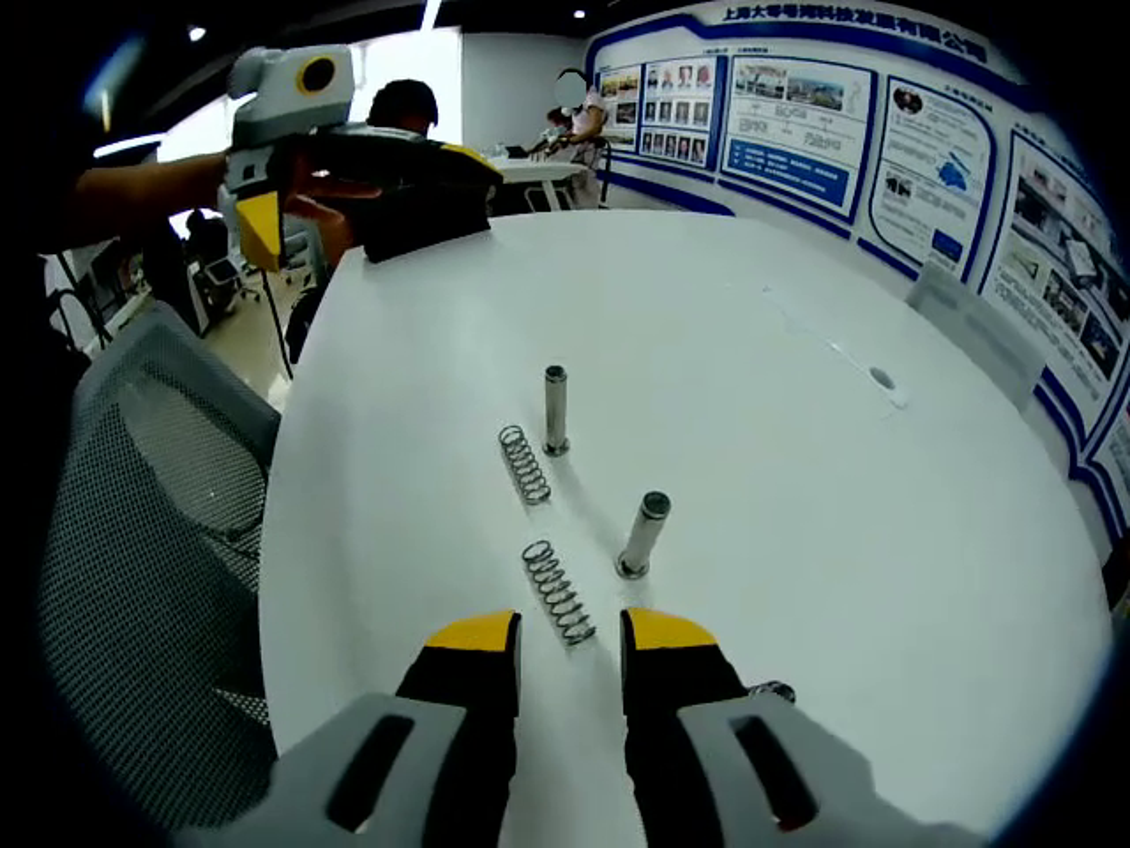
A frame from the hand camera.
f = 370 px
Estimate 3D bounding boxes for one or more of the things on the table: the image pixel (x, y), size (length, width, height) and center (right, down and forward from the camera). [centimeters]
1. metal pin: [632, 562]; [1.2, 1.1, 5.8]; [3.3, 5.2, 15.4] cm
2. metal pin: [557, 440]; [1.3, 0.8, 5.8]; [-0.5, -0.4, 21.2] cm

